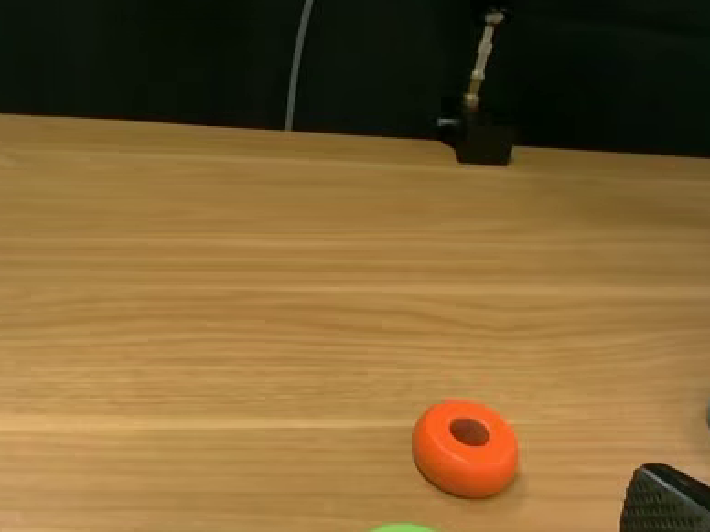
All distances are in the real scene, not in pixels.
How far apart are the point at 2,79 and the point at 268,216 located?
30.8 cm

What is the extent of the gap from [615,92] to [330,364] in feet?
1.82

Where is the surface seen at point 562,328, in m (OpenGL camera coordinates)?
(0.116, -0.035, -0.422)

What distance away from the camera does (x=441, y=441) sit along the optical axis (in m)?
0.30

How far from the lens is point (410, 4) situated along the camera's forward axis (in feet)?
2.20

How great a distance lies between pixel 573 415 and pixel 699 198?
0.36 metres

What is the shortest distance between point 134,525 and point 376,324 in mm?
177

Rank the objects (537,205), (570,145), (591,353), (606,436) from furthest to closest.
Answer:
(570,145) > (537,205) > (591,353) > (606,436)

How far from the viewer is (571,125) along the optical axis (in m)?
0.79

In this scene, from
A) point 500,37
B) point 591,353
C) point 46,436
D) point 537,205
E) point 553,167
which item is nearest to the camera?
point 46,436

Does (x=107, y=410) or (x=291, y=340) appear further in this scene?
(x=291, y=340)

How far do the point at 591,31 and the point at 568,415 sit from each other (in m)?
0.50

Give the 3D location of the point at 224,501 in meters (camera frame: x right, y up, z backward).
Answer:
(-0.051, -0.091, -0.272)

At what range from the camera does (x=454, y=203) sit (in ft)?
1.78

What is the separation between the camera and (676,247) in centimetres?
54.2

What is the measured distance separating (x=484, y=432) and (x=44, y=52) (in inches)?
19.76

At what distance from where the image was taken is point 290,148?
1.918 ft

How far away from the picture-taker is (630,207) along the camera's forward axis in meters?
0.59

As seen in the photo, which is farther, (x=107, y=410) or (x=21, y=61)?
(x=21, y=61)

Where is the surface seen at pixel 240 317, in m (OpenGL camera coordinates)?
(-0.061, -0.027, -0.375)

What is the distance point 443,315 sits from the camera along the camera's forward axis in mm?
412

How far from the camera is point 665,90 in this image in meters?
0.79
